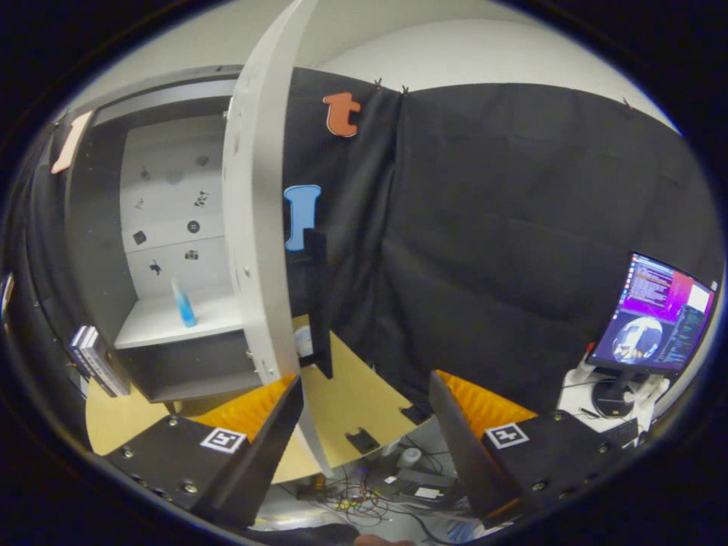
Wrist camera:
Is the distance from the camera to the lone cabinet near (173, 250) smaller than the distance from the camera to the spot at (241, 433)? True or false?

False

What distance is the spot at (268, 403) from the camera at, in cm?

I'd say 10.1cm.

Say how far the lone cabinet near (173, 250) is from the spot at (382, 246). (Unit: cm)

Estimated: 98.3cm.

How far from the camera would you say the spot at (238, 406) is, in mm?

94mm.

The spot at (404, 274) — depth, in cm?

The camera is 117.8cm from the spot at (404, 274).

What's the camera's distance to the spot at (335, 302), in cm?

It's about 127.0cm away.

